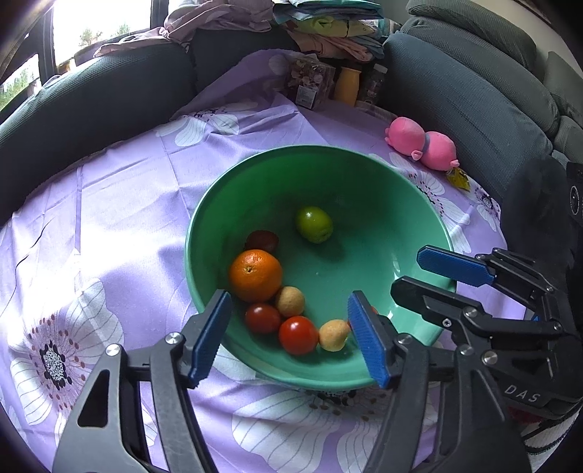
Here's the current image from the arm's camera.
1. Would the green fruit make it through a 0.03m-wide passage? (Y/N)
N
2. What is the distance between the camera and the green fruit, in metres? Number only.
0.219
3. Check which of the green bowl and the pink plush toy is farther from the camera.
pink plush toy
